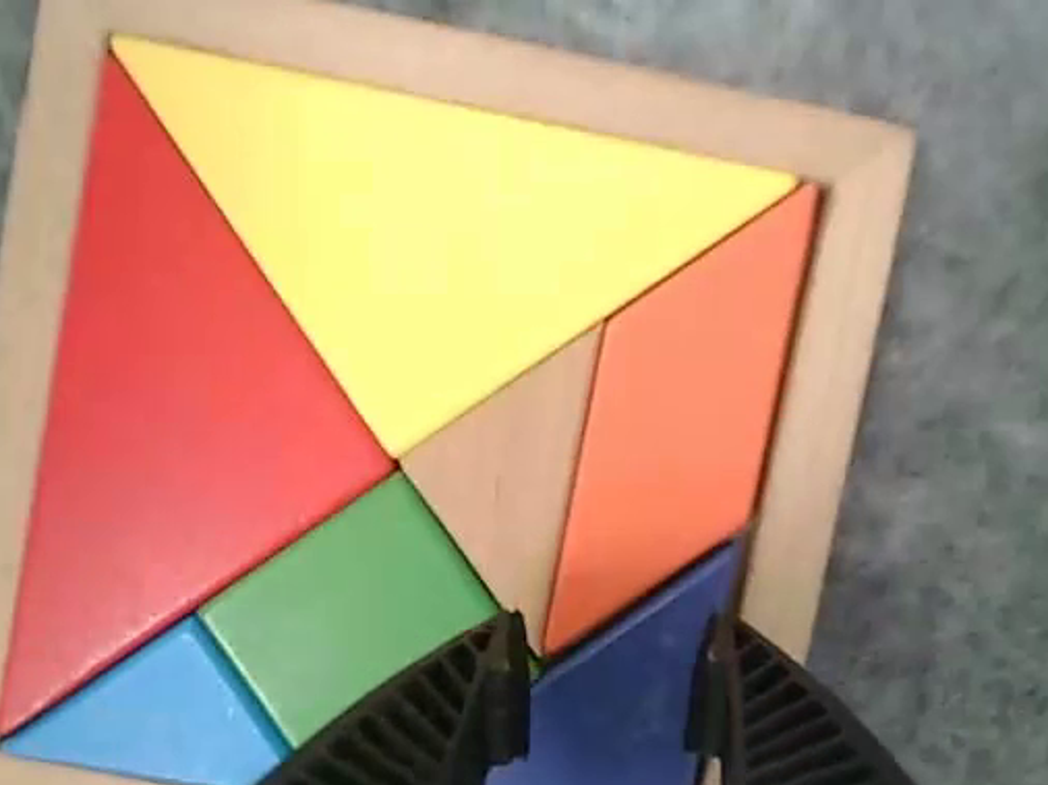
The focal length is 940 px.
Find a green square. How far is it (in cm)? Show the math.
Location: (342, 601)
Edge pixels: (244, 677), (449, 540)
Size in the image = sqrt((449 - 244)^2 + (677 - 540)^2) = 247 px
True size ≈ 3.5 cm
Depth = focal length * true size / size in the image = 940 * 3.5 / 247 = 13.3 cm
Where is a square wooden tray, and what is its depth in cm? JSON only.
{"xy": [860, 311], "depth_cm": 13.3}
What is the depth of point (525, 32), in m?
0.138
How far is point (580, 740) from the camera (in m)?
0.137
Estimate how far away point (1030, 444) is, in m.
0.143
